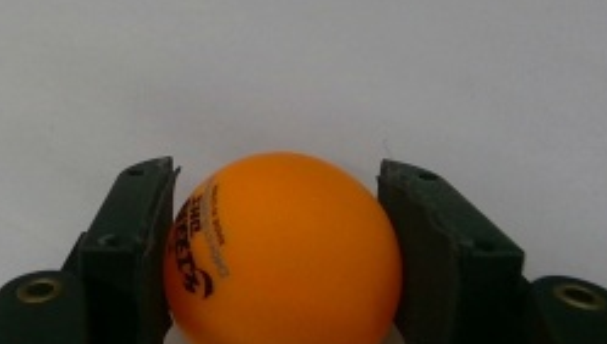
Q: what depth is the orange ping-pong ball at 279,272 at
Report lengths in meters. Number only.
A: 0.067
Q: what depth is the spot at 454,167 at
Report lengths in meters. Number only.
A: 0.135
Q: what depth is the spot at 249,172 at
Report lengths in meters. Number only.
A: 0.074
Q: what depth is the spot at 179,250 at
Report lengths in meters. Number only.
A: 0.072
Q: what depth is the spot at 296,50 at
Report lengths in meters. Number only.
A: 0.152
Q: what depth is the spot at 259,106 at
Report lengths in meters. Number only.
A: 0.139
